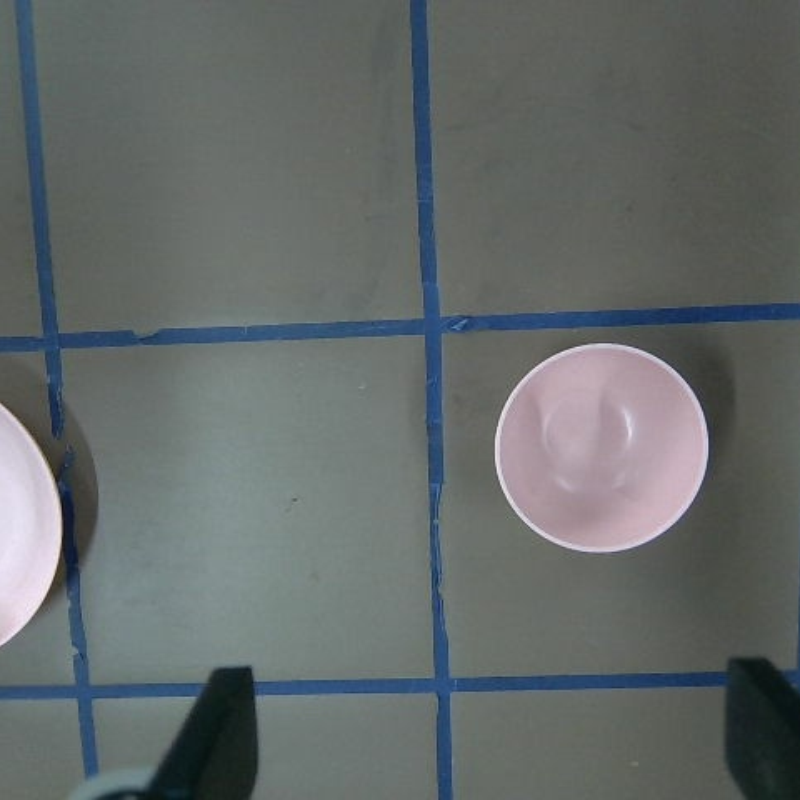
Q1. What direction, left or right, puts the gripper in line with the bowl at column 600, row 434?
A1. Right.

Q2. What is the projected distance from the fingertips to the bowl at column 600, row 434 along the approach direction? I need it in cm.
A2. Approx. 32.6 centimetres.

